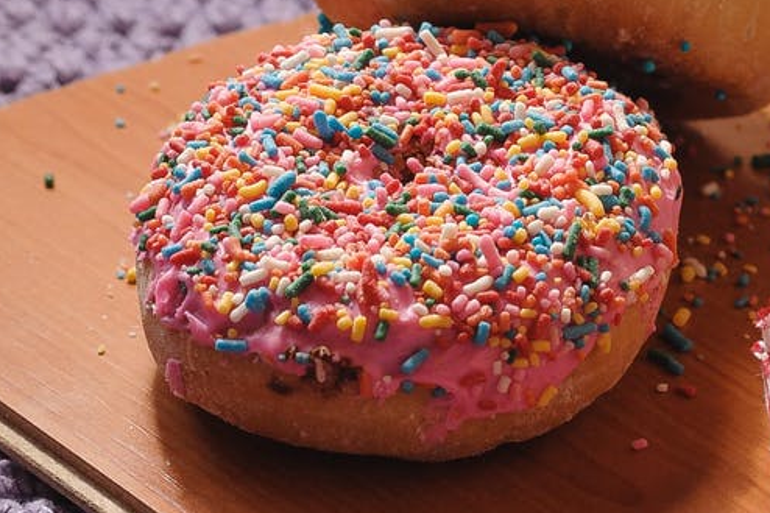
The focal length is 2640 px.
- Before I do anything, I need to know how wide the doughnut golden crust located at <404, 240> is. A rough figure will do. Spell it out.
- nine centimetres
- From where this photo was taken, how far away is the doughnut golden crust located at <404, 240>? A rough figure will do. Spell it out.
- forty-two centimetres
